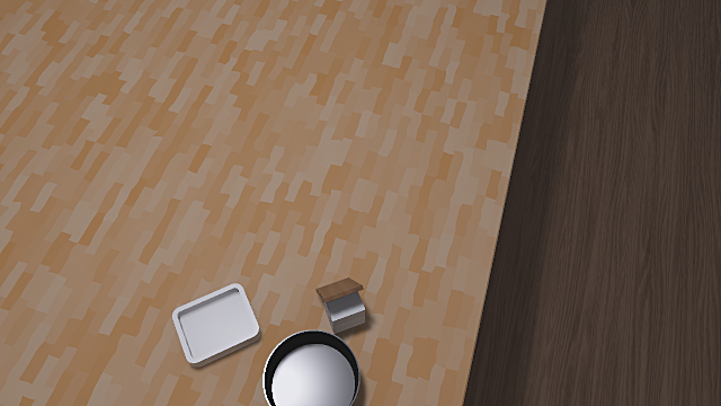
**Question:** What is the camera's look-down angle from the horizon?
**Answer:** roughly 60 degrees

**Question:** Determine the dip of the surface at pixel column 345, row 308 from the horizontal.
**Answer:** roughly 1 degree

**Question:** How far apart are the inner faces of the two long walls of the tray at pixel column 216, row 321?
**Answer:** roughly 63 millimetres

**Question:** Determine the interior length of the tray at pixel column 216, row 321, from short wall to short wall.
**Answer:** roughly 79 millimetres

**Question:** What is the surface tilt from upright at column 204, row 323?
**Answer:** roughly 90 degrees

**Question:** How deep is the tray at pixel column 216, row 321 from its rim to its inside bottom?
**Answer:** roughly 13 millimetres

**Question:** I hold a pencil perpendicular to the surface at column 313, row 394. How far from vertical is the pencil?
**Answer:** roughly 0 degrees

